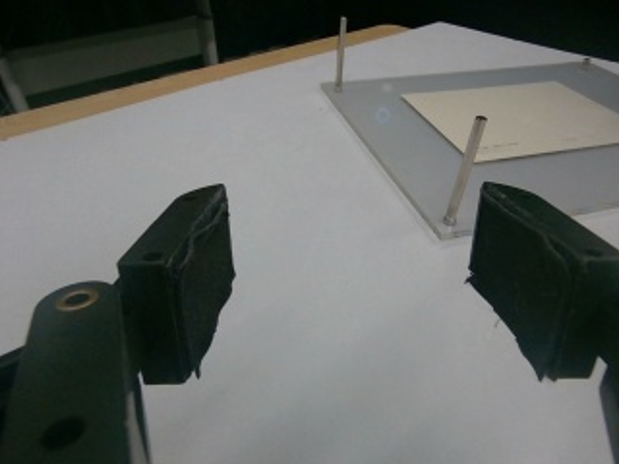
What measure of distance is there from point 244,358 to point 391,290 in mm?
80

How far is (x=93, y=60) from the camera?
5.116 feet

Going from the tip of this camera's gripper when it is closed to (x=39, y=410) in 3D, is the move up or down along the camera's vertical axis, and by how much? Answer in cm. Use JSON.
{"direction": "down", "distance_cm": 2.6}

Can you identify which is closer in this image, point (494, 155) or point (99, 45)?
point (494, 155)

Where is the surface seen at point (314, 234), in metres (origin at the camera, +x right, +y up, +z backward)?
(0.003, -0.002, -0.246)

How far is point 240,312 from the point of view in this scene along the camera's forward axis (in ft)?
0.66

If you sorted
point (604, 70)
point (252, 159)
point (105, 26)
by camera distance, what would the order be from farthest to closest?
point (105, 26) > point (604, 70) > point (252, 159)

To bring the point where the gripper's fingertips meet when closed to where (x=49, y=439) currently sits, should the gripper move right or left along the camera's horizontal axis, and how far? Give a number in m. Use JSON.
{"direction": "left", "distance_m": 0.039}

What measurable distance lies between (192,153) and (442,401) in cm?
24.5

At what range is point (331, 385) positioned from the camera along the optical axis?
171mm

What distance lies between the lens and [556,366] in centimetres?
7.8

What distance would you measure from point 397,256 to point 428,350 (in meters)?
0.06

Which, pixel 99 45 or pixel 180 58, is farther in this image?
pixel 180 58

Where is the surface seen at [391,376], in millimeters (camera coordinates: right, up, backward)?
(35, -60, -174)

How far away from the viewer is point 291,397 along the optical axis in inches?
6.58

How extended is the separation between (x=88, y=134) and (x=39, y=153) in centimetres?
4.0

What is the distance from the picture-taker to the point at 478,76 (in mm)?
464

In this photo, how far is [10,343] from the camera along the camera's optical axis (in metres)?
0.19

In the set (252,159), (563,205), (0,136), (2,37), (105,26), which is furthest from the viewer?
(105,26)

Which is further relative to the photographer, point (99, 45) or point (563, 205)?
point (99, 45)

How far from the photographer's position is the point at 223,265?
9.7cm

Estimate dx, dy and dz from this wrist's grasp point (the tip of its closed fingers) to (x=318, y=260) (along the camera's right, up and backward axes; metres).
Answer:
(-0.004, -0.020, -0.122)

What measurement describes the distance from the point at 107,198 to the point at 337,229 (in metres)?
0.15

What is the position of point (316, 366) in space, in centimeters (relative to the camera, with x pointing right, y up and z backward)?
(0.3, -5.7, -17.8)

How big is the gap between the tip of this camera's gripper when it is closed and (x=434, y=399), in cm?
10.1

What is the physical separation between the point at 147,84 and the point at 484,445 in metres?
0.48

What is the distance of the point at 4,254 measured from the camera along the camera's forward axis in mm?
233
